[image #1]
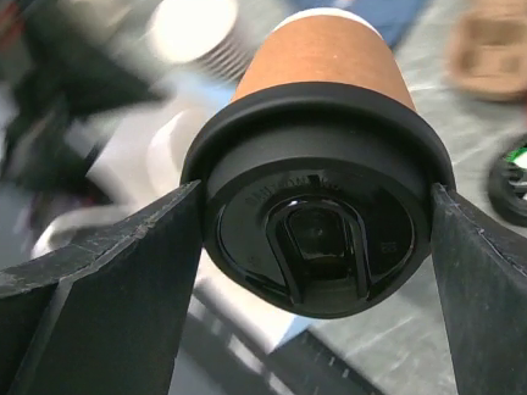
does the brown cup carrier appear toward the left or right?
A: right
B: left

A

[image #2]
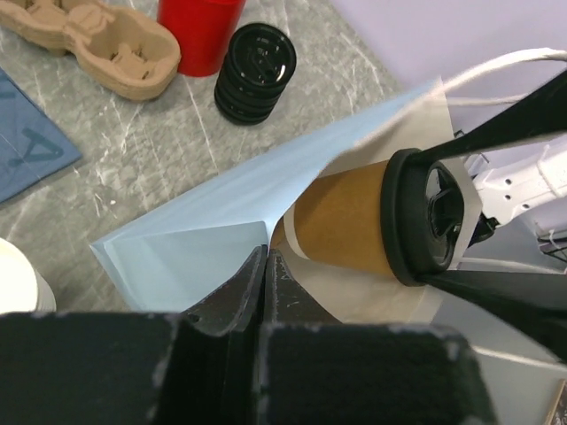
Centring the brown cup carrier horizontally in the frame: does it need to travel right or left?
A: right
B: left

A

